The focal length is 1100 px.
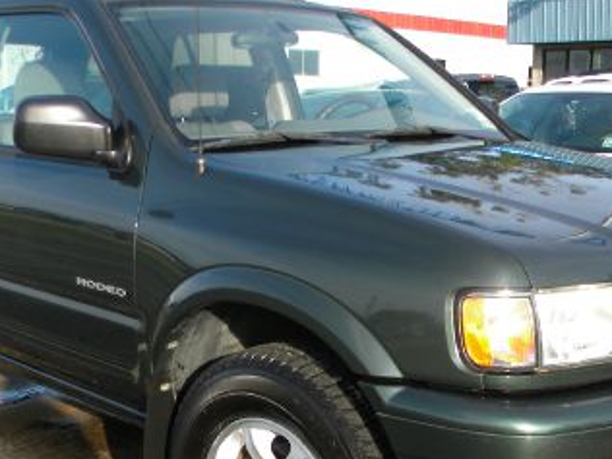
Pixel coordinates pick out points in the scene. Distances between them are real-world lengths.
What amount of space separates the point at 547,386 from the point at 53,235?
6.01ft

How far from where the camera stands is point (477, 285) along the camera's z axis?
8.52ft

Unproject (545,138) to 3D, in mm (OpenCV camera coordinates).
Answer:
(1956, -739, 9169)

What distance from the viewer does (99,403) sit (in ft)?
12.3

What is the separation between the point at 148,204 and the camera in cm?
336

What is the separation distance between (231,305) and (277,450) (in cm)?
44

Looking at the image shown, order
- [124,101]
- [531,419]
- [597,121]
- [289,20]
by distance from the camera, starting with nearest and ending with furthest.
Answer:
1. [531,419]
2. [124,101]
3. [289,20]
4. [597,121]

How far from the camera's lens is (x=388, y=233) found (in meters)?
2.78

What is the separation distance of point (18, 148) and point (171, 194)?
0.80 metres

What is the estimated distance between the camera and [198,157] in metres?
3.32

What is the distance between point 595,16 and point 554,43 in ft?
4.89

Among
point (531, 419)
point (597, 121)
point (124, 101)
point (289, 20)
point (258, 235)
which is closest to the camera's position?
point (531, 419)

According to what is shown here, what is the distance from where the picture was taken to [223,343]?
334 centimetres

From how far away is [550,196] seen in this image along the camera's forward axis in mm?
3164

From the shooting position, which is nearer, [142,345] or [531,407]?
[531,407]

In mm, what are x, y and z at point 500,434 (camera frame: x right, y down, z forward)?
(443, 468, 2495)

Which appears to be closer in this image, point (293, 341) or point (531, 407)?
point (531, 407)

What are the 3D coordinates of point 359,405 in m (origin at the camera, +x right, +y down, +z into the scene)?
(0.14, 0.45, 2.81)

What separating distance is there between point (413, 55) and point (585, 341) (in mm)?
2239

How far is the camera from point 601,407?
8.49 feet

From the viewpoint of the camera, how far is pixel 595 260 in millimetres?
2714

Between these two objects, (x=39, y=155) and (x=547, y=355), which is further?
(x=39, y=155)

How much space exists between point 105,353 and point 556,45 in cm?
2541
